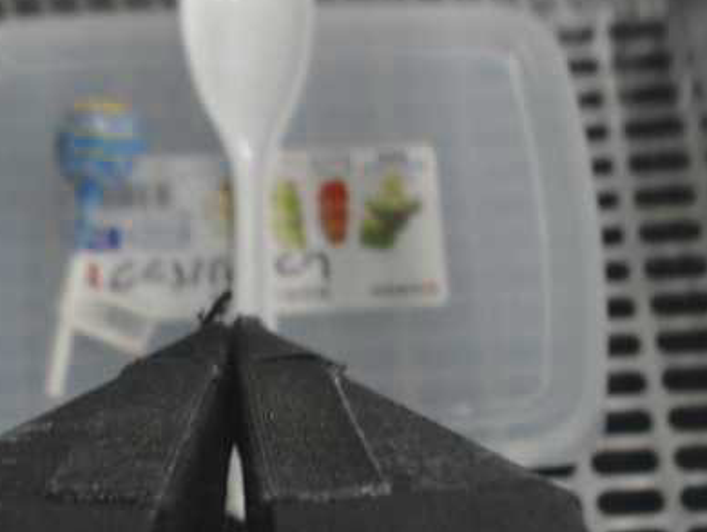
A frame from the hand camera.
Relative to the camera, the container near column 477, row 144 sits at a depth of 14.6 in.
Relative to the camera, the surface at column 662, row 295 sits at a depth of 17.4 in.
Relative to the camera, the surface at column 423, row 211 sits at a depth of 14.2 in.
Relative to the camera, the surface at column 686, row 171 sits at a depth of 18.0 in.
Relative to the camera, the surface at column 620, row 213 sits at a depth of 17.7 in.
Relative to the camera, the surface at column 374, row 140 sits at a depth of 14.5 in.
